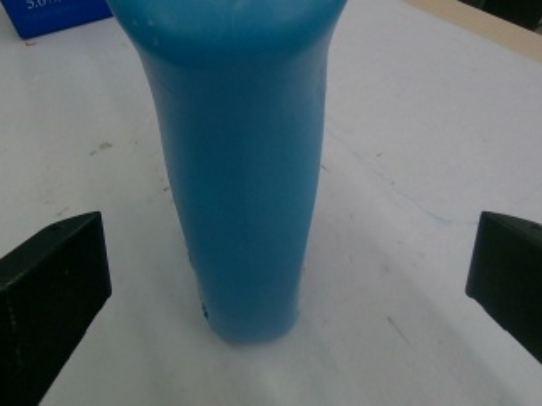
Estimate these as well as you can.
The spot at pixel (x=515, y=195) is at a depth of 221 mm.
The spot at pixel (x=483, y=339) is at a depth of 167 mm.
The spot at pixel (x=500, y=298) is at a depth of 88 mm.
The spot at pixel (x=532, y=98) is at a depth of 281 mm.
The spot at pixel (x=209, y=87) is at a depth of 62 mm.
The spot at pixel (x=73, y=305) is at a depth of 76 mm.
